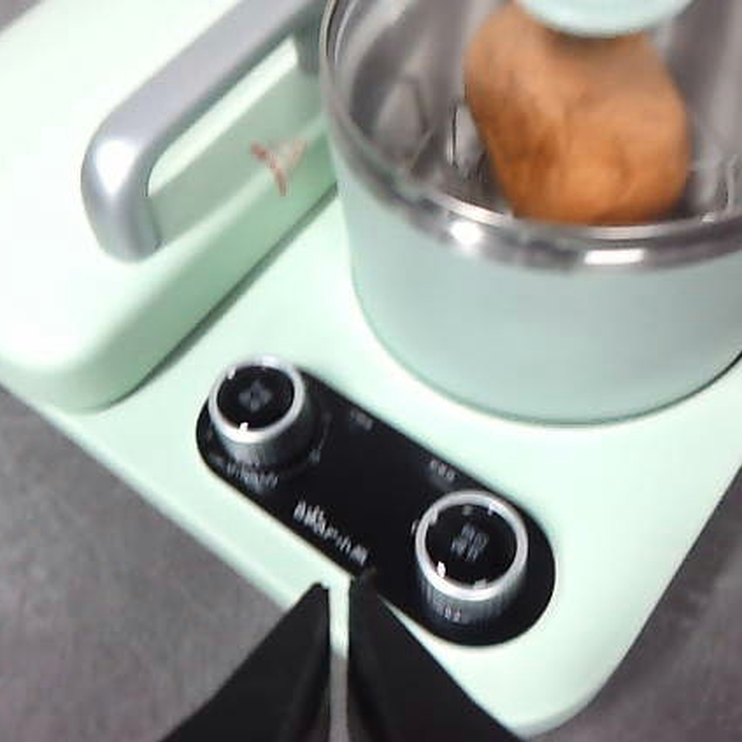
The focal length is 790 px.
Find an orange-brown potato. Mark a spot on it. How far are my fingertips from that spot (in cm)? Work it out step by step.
Where the fingertips would meet: pixel (341, 608), depth ~ 12.3 cm
Orange-brown potato: pixel (579, 120), depth ~ 22.7 cm
Ahead = object depth - fingertip depth = 22.7 - 12.3 = 10.4 cm
Right of the fingertips ~ 6.9 cm
Down from the fingertips ~ -11.5 cm
Total distance = sqrt(ahead**2 + right**2 + down**2) = sqrt(10.4**2 + 6.9**2 + (-11.5)**2) = 17.0 cm
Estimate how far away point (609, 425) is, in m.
0.266
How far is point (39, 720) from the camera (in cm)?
29.5
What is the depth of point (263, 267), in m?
0.315
